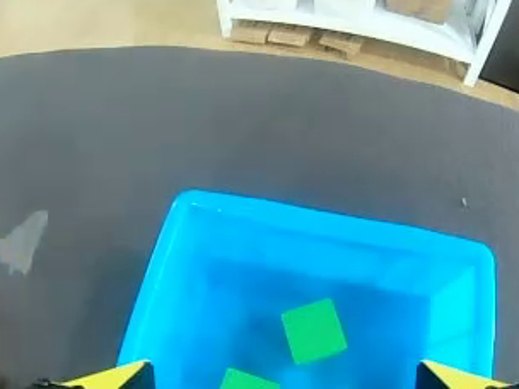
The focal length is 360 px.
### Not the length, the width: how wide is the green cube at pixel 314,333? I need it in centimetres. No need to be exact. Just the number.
3

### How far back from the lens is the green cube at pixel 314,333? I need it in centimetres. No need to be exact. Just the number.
19

